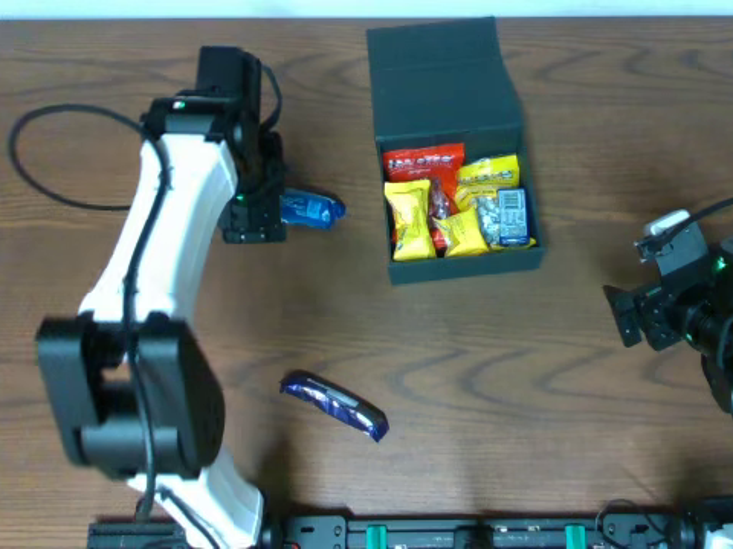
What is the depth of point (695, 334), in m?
0.671
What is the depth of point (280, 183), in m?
0.762
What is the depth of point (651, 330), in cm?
71.2
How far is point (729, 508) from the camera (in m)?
0.696
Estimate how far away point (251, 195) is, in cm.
71.4
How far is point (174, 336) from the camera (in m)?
0.441
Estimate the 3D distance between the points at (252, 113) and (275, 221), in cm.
12.8
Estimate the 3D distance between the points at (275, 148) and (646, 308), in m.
0.429
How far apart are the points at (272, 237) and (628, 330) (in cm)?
39.9
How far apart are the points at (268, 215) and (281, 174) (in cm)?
5.2
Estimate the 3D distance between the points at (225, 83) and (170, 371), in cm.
31.1
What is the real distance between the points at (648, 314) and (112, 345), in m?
0.486
